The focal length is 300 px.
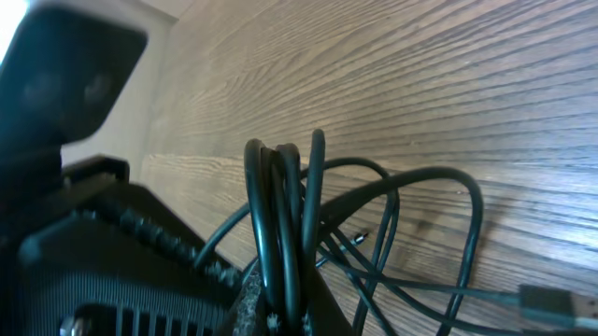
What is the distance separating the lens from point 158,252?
9.8 cm

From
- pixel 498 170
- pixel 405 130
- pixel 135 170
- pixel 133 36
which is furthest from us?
pixel 135 170

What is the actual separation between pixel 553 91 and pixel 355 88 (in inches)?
5.42

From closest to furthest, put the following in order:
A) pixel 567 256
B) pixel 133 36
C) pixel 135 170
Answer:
pixel 133 36
pixel 567 256
pixel 135 170

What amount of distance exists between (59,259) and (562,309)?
7.57 inches

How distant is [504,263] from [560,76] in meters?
0.10

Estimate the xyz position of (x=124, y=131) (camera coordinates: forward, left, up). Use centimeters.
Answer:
(82.5, 46.9, 9.7)

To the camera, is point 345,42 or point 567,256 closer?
point 567,256

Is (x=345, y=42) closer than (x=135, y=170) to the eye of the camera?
Yes

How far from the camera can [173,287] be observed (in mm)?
84

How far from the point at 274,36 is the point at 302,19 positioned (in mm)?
55

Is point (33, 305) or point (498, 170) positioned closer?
point (33, 305)

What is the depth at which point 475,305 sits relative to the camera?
16.3cm

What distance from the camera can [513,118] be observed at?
16.5 cm

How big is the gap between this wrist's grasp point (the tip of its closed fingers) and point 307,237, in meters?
0.03

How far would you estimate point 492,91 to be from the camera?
17.6 cm

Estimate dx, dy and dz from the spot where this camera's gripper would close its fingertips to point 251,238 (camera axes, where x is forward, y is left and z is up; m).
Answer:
(0.250, 0.050, -0.047)

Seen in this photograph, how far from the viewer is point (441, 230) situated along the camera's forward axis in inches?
7.26

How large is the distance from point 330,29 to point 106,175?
252 millimetres

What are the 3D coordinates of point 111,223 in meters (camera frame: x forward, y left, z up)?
(0.098, 0.060, -0.019)

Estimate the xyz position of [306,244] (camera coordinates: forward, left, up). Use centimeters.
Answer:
(7.7, -0.2, -2.0)

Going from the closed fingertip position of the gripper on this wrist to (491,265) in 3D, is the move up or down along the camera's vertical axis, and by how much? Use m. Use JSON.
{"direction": "down", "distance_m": 0.018}

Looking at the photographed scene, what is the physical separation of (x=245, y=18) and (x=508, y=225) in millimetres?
452

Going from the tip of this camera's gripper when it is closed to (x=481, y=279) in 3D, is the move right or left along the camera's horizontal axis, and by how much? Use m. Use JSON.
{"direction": "right", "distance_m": 0.101}

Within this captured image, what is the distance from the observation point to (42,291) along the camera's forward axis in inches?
2.89

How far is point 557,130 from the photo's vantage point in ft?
0.49

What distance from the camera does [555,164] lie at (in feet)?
0.48
